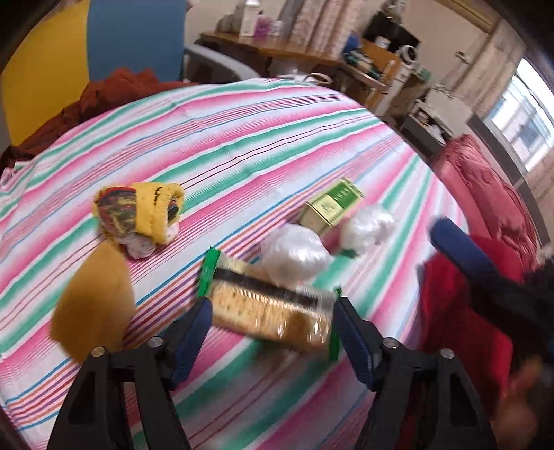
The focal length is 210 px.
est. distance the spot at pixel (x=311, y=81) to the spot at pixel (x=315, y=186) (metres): 0.86
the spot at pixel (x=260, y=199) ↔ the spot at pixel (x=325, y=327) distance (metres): 0.13
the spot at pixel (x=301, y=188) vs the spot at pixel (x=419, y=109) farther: spot at pixel (x=419, y=109)
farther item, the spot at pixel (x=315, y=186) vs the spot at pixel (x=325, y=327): spot at pixel (x=315, y=186)
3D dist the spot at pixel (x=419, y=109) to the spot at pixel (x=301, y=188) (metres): 2.53
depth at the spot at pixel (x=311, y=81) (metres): 0.76
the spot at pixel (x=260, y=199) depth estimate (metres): 0.21
